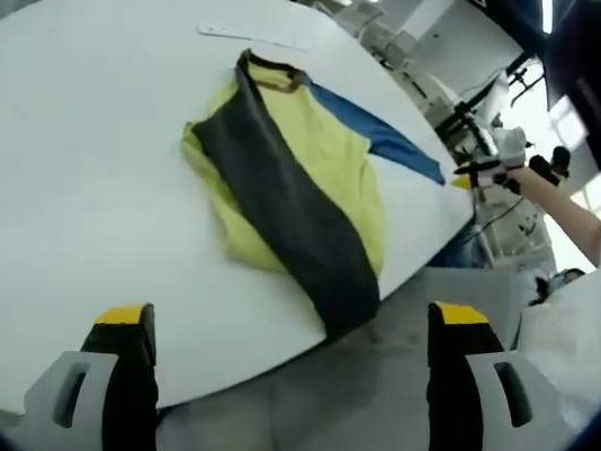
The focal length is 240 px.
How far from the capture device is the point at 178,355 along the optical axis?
0.16m

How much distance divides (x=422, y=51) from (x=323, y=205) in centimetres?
517.5

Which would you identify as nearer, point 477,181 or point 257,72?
point 257,72

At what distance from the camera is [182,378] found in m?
0.15

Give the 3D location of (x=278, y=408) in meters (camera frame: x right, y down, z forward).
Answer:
(-0.020, 0.187, 0.189)

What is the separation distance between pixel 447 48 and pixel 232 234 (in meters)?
5.16

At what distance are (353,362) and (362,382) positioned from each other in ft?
0.10

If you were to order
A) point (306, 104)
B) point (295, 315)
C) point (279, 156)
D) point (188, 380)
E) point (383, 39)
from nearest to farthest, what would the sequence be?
point (188, 380) < point (295, 315) < point (279, 156) < point (306, 104) < point (383, 39)

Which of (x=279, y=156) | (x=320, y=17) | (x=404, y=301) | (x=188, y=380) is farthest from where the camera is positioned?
(x=320, y=17)

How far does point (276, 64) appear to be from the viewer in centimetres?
37.0

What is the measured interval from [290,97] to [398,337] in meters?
0.40

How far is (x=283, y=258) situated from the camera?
0.708ft

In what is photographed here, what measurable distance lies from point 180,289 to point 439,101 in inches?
97.77

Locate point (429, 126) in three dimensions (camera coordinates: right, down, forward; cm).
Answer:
(46.1, -33.8, 70.4)

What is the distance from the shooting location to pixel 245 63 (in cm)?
30.6

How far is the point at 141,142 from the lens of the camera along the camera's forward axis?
0.21 metres

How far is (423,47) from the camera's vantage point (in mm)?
3285

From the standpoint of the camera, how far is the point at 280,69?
0.38 m

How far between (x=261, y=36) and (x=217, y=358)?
0.62 meters

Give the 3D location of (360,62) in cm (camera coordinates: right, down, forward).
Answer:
(21.5, -55.5, 66.5)

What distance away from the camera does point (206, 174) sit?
9.02 inches

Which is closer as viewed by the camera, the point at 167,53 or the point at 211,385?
the point at 211,385
